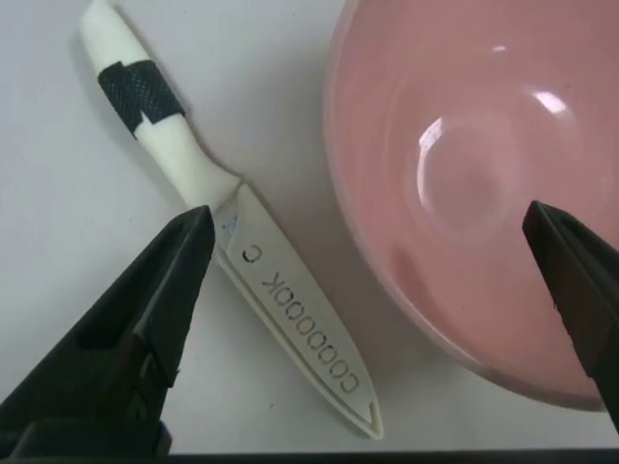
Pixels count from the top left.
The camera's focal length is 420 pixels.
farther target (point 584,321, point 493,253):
Point 493,253.
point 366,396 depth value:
16.5 cm.
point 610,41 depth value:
15.1 cm.
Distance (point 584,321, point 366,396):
9.4 cm.
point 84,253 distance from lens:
17.6 cm.
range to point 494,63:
16.6 cm.
